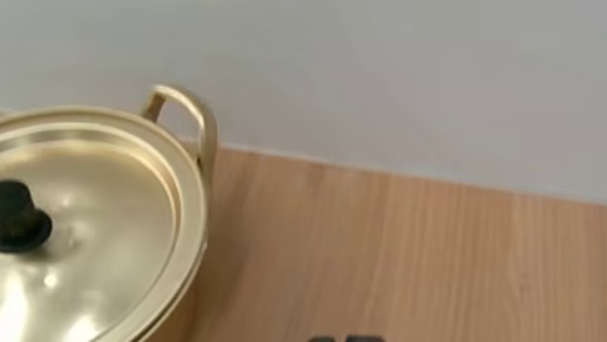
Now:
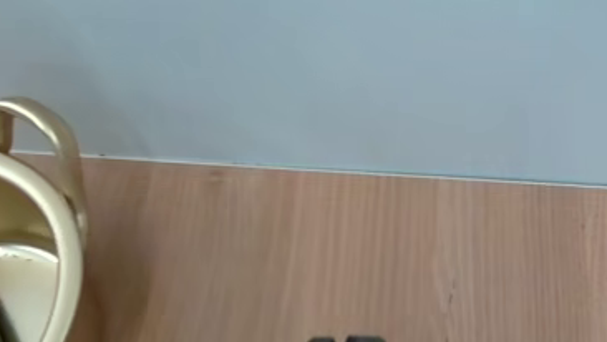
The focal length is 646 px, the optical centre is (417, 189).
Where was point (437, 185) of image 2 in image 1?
[510, 196]
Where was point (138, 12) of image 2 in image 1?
[300, 11]
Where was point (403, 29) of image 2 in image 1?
[515, 44]
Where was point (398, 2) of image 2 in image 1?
[516, 20]
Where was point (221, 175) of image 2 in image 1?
[322, 170]
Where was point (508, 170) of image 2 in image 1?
[574, 188]
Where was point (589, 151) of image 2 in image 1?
out of view
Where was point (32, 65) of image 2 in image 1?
[190, 52]
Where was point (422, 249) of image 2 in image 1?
[497, 246]
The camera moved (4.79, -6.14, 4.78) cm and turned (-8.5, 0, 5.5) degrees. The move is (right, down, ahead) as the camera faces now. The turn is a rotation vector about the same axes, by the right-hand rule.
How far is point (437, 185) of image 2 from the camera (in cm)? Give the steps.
In image 1: (510, 196)
Lens distortion: small
With the camera's turn undone = (510, 196) rotated by (8.5, 0, -5.5) degrees = (507, 91)
Shift in y = 91 - 185 = -94 px
Pixels from centre = 91 - 189 = -98 px
Depth = (focal length × move down - pixels from centre × move ahead) / shift = (646 × (-6.14) - (-98) × 4.78) / (-94) = (-3966.44 - (-468.44)) / (-94) = -3498 / (-94) = 37.2 cm
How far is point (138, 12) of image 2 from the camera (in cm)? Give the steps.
In image 1: (300, 11)
Lens distortion: small
With the camera's turn undone = (300, 11) rotated by (8.5, 0, -5.5) degrees = (272, -84)
Shift in x = 272 - 138 = 134 px
Pixels from centre = 272 - 417 = -145 px
Depth = (focal length × move right - pixels from centre × move ahead) / shift = (646 × 4.79 - (-145) × 4.78) / 134 = (3094.34 - (-693.1)) / 134 = 3787.44 / 134 = 28.3 cm
